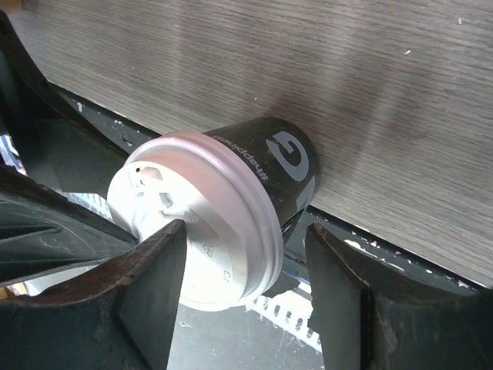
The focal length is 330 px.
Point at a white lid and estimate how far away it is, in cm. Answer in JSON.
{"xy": [185, 180], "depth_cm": 12.7}
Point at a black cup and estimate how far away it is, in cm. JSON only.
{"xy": [269, 142], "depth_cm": 16.8}
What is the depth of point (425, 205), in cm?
18.7
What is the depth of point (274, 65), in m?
0.202
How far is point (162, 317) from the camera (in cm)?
10.8
